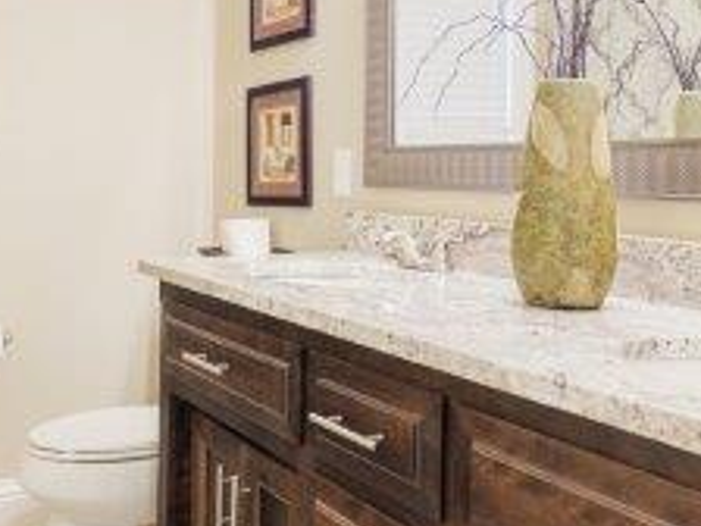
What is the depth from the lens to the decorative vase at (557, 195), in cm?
138.1
